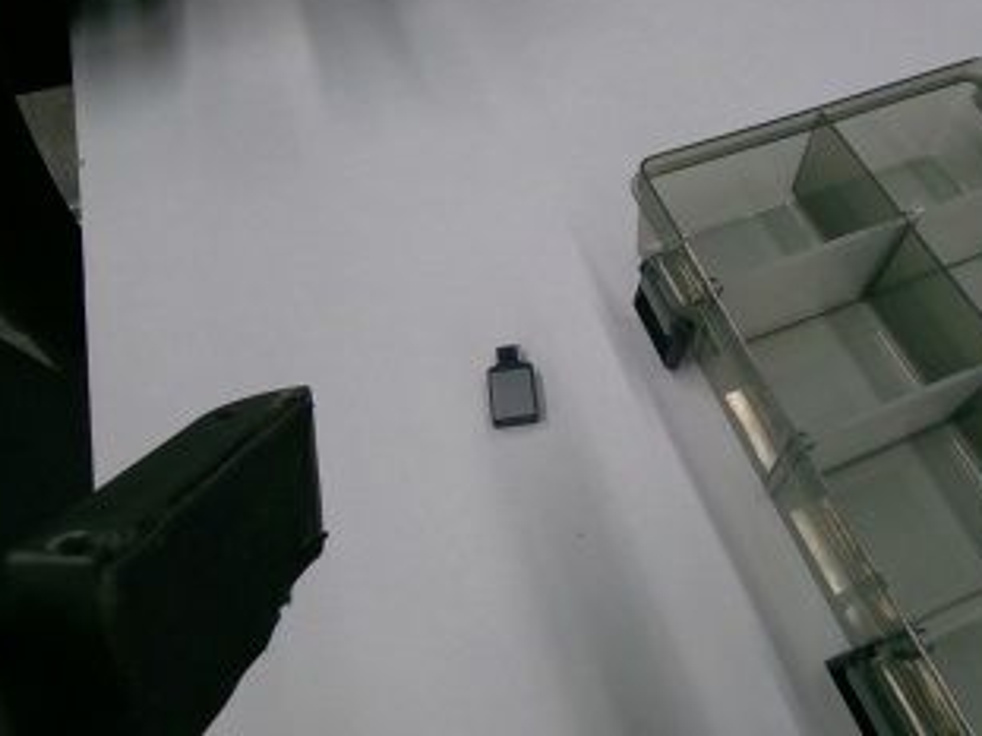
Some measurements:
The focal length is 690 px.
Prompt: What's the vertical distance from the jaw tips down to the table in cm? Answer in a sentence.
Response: The fingertips are 9.6 centimetres off the table.

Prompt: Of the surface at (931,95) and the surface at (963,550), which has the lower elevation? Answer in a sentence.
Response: Of the surface at (931,95) and the surface at (963,550), the surface at (963,550) is lower.

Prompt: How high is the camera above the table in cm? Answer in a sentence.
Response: The camera is 19.8 centimetres above the table.

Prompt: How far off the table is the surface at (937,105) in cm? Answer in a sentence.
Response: Relative to the table, the height of the surface at (937,105) is 2.8 centimetres.

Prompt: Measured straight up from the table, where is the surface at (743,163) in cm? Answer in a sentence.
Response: Measured up from the table, the surface at (743,163) is at 3.0 centimetres.

